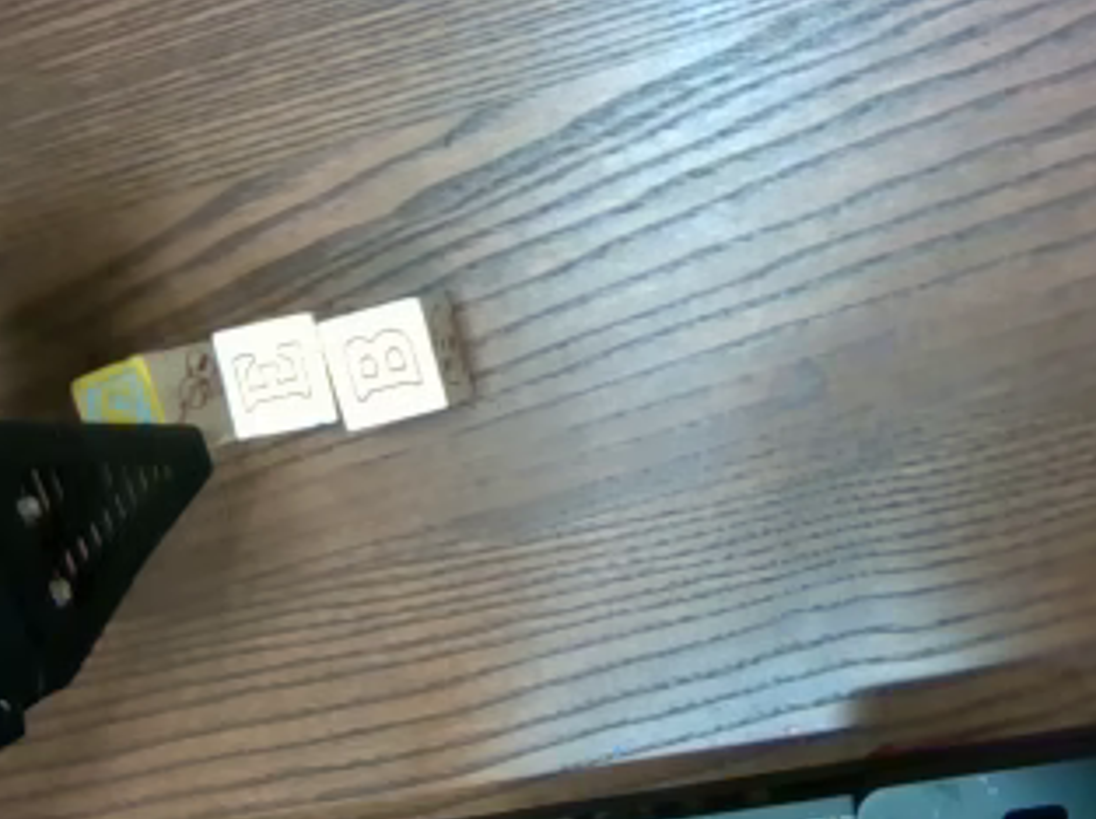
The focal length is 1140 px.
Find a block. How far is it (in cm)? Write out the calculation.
Location: (264, 355)
Endpoints: (261, 324), (287, 433)
Size in the image = √((287 − 261)² + (433 − 324)²) = 112 px
True size ≈ 3.0 cm
Depth = focal length × true size ÷ size in the image = 1140 × 3.0 ÷ 112 = 30.5 cm
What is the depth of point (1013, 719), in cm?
31.5
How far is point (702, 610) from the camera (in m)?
0.329
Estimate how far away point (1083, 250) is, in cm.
28.8
